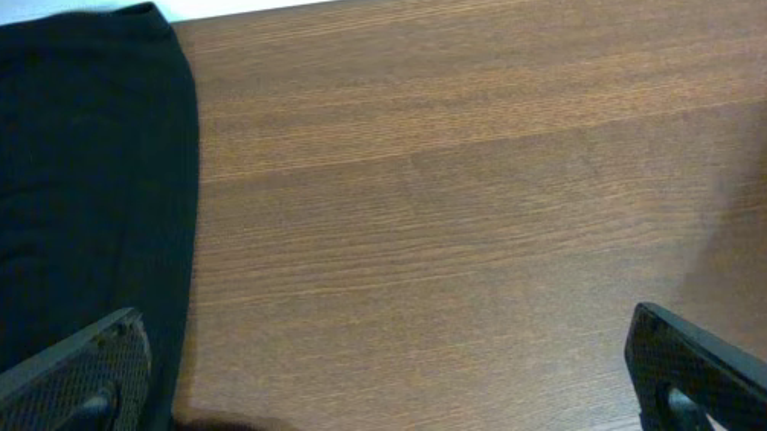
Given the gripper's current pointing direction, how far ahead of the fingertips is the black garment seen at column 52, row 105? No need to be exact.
Approximately 31 cm.
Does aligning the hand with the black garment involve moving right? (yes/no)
No.
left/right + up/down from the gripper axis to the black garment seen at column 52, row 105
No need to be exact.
28 cm to the left, then 7 cm down.
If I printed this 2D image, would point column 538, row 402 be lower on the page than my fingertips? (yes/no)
Yes.
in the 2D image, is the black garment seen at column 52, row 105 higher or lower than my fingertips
Higher.
